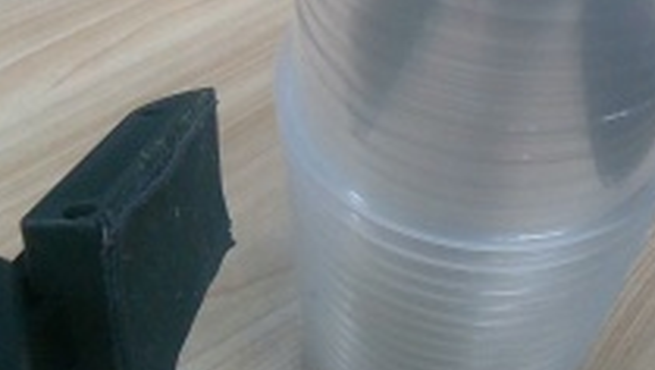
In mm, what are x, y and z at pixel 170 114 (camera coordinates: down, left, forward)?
(-10, 21, 95)

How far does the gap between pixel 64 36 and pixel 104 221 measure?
22.4 cm

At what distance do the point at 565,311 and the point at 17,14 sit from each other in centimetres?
25.1

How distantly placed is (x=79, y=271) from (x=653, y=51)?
0.230ft

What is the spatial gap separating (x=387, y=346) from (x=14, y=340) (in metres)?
0.08

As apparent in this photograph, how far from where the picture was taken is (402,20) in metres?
0.08

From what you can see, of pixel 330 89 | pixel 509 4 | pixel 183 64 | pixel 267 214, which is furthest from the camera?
pixel 183 64

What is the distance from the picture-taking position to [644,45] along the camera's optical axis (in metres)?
0.08

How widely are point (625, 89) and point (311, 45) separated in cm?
4.3

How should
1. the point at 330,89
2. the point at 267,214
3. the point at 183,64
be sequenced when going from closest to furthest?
the point at 330,89 → the point at 267,214 → the point at 183,64

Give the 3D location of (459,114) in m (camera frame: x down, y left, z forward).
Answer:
(-0.009, -0.017, 0.084)

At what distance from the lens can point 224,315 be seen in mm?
192

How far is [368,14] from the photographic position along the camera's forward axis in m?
0.08

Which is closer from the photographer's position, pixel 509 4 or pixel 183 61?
pixel 509 4

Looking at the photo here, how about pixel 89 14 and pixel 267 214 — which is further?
pixel 89 14

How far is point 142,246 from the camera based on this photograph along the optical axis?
77 mm

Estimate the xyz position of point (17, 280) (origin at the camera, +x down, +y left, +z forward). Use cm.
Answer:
(0.9, 3.0, 7.0)

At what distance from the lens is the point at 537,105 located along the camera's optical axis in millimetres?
82

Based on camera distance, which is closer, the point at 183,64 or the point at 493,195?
the point at 493,195

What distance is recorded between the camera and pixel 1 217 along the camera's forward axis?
216mm

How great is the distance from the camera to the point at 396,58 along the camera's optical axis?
83 mm

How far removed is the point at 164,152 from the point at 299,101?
2.6 cm

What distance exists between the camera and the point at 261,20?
27.3 cm
